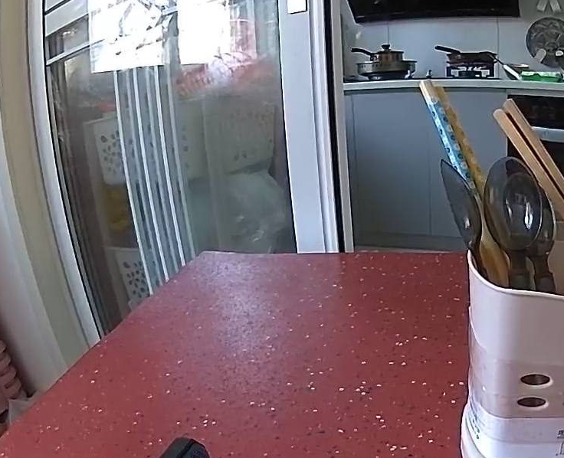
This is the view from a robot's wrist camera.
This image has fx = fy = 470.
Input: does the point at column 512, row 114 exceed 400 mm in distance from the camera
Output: nope
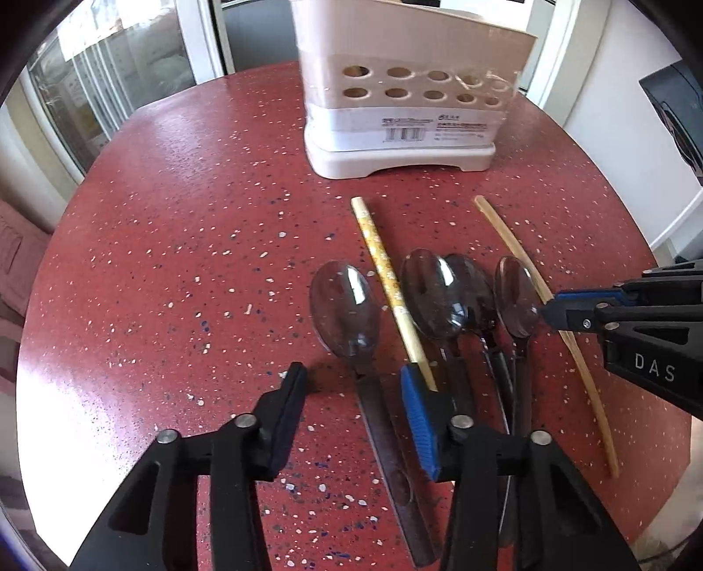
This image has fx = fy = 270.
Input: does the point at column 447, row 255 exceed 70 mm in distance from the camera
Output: yep
